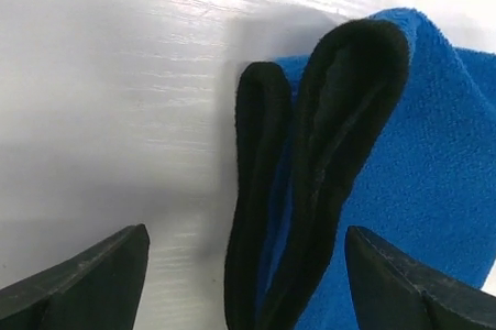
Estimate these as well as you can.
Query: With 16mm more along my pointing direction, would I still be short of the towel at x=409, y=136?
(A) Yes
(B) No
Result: (A)
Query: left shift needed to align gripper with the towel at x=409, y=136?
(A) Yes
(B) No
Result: (B)
